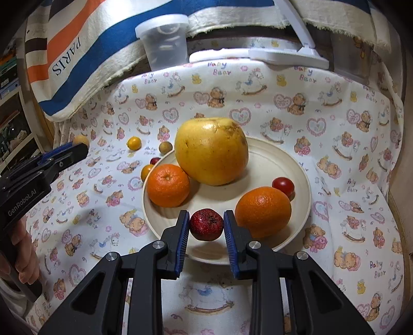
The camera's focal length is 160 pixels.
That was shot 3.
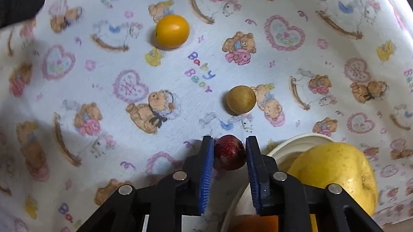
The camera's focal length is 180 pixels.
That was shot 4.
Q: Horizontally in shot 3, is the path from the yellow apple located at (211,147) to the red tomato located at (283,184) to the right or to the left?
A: Right
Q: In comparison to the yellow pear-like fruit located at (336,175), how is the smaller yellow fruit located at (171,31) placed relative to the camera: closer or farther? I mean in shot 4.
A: Farther
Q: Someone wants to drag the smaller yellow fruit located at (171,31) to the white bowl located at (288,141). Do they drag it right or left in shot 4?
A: Right
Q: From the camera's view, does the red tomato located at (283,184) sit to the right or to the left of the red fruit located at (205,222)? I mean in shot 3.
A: Right
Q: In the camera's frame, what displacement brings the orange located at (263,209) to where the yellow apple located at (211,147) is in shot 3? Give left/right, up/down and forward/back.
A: Left: 2in, up: 2in, forward: 2in
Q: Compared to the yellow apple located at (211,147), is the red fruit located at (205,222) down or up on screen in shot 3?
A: Down
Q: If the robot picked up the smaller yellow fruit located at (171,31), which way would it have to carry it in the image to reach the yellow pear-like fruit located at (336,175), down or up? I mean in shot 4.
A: Down
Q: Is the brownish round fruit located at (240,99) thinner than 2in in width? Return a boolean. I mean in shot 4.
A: True
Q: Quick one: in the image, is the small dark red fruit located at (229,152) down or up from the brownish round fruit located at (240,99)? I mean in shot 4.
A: Down
